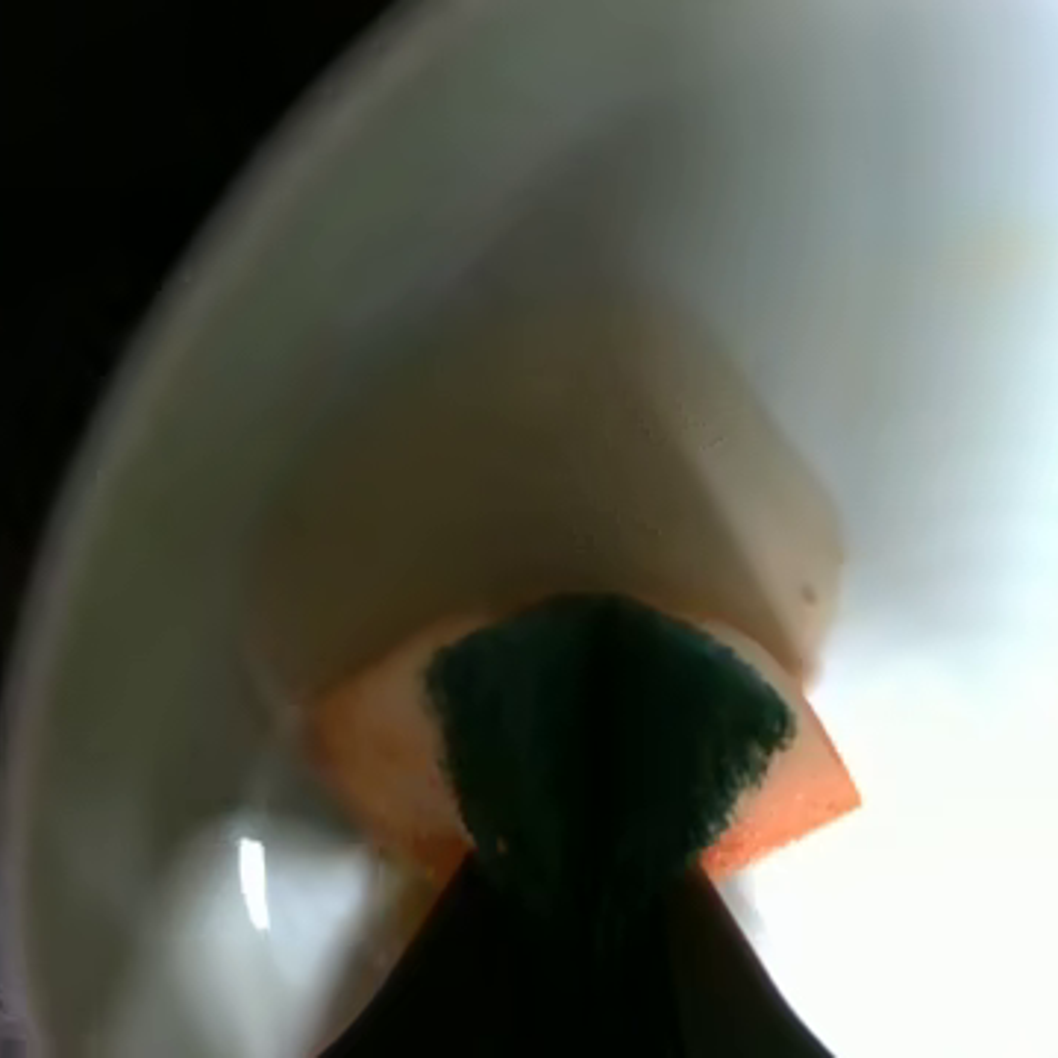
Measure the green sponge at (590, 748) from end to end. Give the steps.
Real size ≈ 2.9 cm
Endpoints: (468, 638), (702, 849)
Apparent size = √((702 - 468)² + (849 - 638)²) = 315 px
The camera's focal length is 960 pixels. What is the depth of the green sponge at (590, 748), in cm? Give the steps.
Depth = focal length · real size / apparent size = 960 · 2.9 / 315 = 8.8 cm
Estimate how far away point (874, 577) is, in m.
0.103
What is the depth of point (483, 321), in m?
0.085
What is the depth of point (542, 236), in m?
0.084
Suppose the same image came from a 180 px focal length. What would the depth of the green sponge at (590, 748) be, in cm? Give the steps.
Depth = focal length · real size / apparent size = 180 · 2.9 / 315 = 1.7 cm
